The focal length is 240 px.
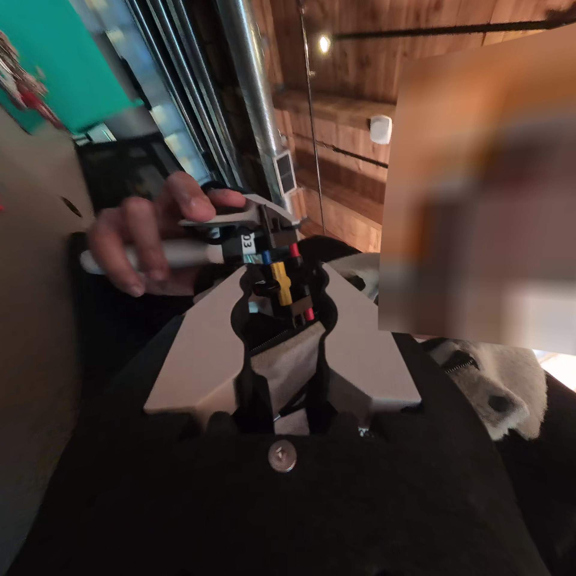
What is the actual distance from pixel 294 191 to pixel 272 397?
14.783ft

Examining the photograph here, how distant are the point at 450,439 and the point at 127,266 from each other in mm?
203

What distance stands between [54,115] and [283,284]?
1.16 meters

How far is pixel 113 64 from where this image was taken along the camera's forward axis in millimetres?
4665

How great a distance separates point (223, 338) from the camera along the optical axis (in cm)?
8.3

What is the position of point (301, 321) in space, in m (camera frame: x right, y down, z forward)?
(0.008, 0.020, 0.144)

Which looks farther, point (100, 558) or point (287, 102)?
point (287, 102)

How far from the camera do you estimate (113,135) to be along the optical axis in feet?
15.64

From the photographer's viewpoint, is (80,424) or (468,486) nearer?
(468,486)

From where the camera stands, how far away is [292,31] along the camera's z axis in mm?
3093

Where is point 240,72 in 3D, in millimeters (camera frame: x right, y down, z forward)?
(-605, -2739, 3075)

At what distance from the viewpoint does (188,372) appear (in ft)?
0.23

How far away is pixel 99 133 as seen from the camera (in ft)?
15.02

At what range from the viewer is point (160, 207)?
17.9 centimetres

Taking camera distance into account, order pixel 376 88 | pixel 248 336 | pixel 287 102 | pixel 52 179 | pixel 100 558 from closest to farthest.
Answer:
pixel 100 558 < pixel 248 336 < pixel 52 179 < pixel 376 88 < pixel 287 102

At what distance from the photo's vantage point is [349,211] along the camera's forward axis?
3.71 metres

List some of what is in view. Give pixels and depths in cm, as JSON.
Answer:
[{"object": "small black Lego assembly", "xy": [282, 285], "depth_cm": 13.3}, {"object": "fleece-lined jacket", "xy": [486, 383], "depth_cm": 22.7}]

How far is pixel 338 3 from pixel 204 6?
271.0 centimetres
